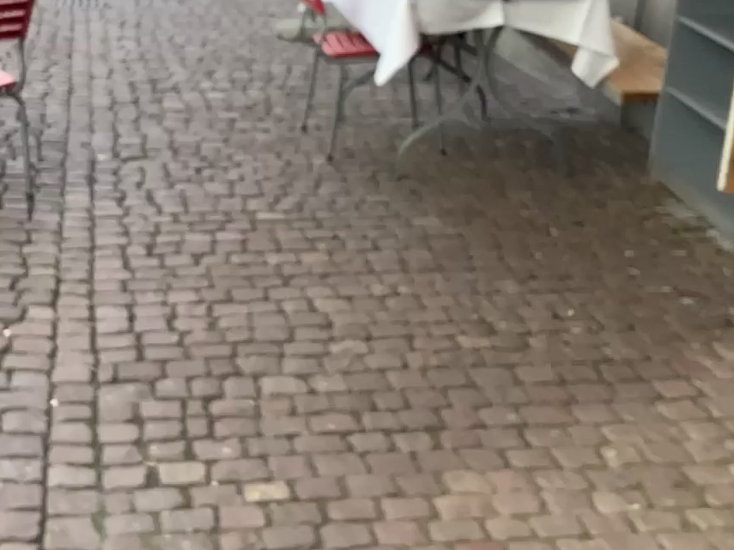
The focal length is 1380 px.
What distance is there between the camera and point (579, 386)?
336 cm

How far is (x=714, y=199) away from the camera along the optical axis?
4.92 m

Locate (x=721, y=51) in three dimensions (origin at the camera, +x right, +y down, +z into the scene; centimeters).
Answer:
(118, -75, 467)

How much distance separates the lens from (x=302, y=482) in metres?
2.81

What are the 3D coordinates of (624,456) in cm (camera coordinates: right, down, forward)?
(54, 38, 301)

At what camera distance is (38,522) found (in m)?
2.59

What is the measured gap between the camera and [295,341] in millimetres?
3545

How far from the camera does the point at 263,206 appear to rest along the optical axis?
4675 mm

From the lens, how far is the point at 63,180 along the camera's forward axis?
4833 mm

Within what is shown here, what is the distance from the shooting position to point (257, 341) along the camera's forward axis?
139 inches

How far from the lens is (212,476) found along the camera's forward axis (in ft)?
9.21
